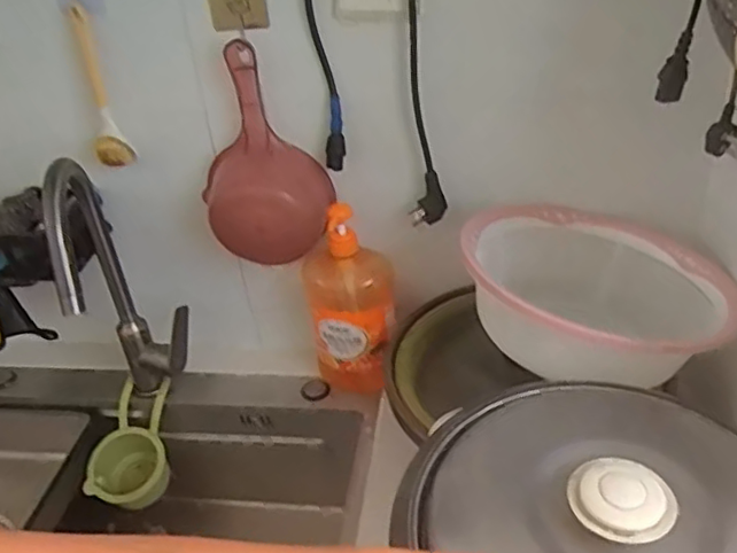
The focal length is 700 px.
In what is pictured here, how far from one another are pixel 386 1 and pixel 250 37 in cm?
16.9

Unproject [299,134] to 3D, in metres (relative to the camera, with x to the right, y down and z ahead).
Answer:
(-0.090, -0.184, 0.909)

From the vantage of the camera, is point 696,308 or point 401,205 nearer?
point 696,308

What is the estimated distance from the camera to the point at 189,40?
37.56 inches

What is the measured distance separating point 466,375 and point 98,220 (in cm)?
50.5

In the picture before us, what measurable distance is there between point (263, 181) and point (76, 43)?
12.15 inches

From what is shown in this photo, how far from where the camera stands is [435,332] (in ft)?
2.875

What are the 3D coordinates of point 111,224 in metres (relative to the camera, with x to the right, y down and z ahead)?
(-0.351, -0.071, 0.959)

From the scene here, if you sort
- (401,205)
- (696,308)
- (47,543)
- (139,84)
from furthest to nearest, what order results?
(139,84)
(401,205)
(696,308)
(47,543)

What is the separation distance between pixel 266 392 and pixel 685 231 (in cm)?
58.2

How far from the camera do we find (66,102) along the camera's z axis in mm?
1009

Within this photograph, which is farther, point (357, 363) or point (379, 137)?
point (357, 363)

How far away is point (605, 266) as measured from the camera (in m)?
0.855

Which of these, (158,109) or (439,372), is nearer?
(439,372)

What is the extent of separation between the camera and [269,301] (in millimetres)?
983

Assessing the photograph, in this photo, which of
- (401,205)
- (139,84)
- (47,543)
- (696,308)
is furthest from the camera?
(139,84)

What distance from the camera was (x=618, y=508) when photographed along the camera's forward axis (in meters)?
0.453

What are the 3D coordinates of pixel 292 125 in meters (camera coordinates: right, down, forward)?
(-0.098, -0.193, 0.897)

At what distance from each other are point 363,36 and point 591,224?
1.169ft

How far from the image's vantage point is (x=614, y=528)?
45.0 cm

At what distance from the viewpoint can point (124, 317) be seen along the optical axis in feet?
3.069

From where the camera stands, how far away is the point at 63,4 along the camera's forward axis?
86.8cm

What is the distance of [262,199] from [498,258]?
0.293 m
